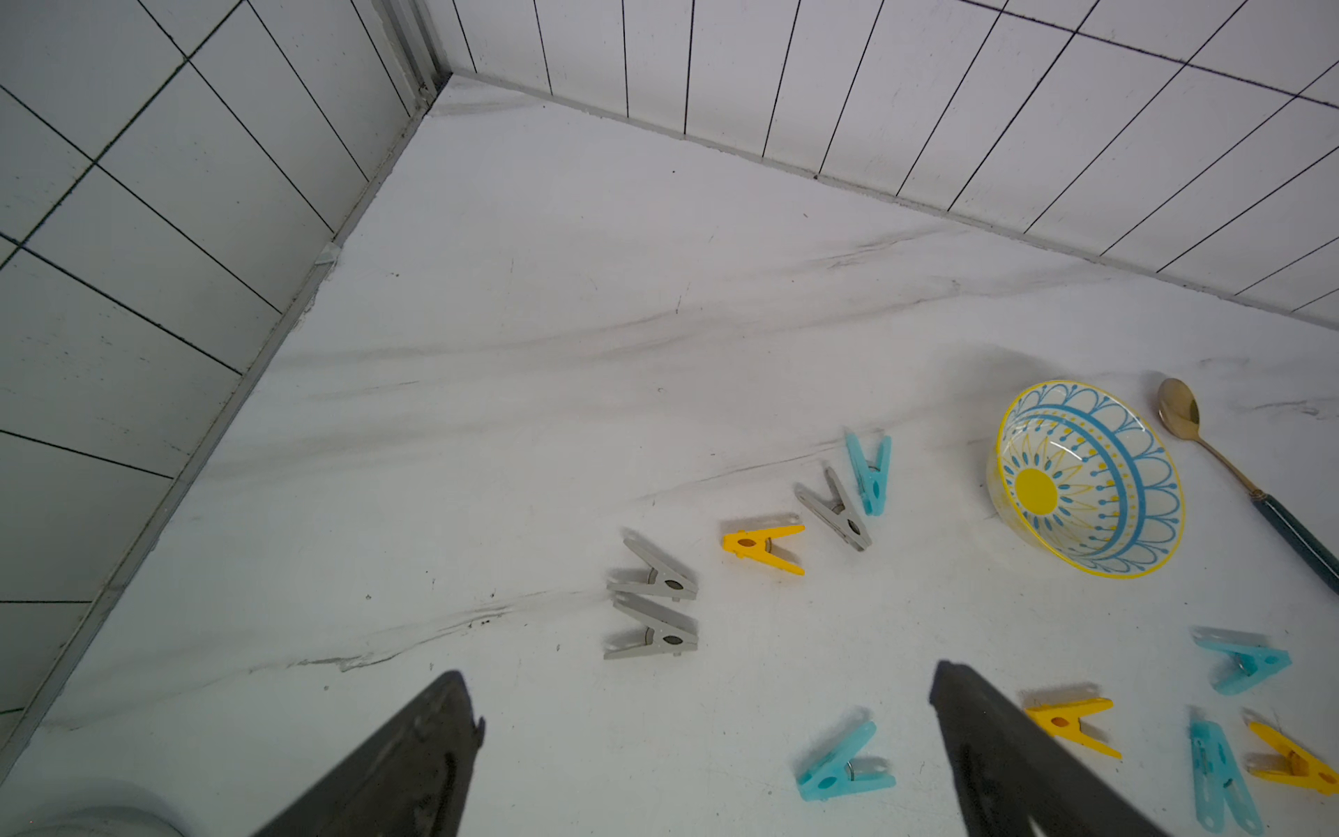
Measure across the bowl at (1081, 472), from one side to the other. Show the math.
Actual size ≈ 10.6 cm
Edge pixels: (1052, 552), (1129, 408)
Apparent size = √((1129 − 1052)² + (552 − 408)²) = 163 px
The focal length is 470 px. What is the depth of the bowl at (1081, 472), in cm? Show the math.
Distance = focal length × actual size / apparent size = 470 × 10.6 / 163 = 30.6 cm
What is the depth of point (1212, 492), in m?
0.361
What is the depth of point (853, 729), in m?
0.283
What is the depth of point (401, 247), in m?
0.367
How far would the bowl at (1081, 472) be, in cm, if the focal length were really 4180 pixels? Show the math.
Distance = focal length × actual size / apparent size = 4180 × 10.6 / 163 = 271.8 cm
